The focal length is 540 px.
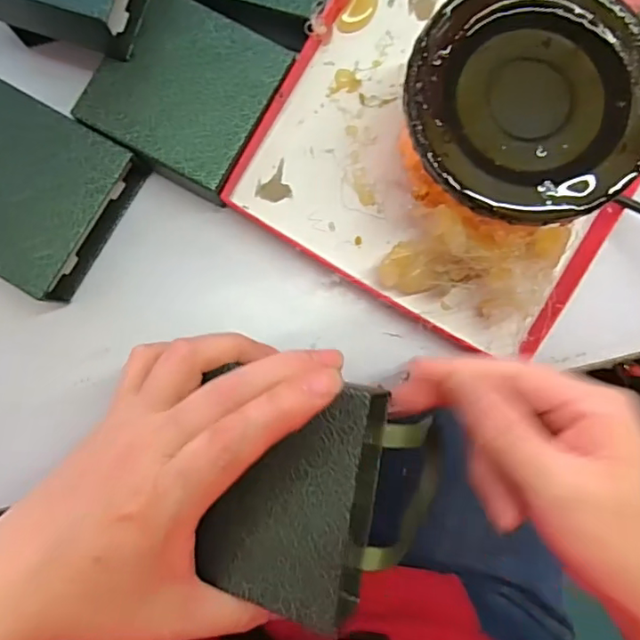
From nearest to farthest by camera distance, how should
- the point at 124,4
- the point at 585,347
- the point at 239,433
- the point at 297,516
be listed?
the point at 239,433, the point at 297,516, the point at 124,4, the point at 585,347

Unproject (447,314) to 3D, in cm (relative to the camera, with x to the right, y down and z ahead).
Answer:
(7.3, -0.4, 31.7)

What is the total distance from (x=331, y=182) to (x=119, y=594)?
22.8 centimetres

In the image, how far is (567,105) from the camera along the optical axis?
0.250 m

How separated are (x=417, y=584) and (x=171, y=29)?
0.381 meters

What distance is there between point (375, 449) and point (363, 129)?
0.183m

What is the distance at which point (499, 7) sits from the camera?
244 millimetres

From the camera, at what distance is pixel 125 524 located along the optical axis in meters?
0.204

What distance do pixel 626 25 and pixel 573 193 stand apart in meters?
0.084

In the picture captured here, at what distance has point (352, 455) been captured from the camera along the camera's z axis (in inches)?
8.61

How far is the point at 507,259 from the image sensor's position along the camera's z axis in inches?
10.56

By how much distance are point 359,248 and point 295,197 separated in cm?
4.8

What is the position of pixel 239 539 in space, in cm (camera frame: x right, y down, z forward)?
(-3.4, 9.1, 23.2)

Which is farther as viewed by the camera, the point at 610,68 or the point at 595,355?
the point at 595,355

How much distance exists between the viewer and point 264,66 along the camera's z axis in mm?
286

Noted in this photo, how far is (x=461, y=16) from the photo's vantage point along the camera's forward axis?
242 mm

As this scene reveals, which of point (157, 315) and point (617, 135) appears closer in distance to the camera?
point (617, 135)

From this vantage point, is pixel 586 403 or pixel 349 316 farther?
pixel 349 316

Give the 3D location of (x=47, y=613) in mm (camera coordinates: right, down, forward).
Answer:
(-103, 110, 209)

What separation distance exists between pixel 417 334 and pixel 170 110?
18.6 cm

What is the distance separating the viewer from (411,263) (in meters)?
0.298

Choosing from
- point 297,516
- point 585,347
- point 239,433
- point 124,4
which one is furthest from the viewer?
point 585,347

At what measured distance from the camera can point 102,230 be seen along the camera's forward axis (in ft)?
1.039
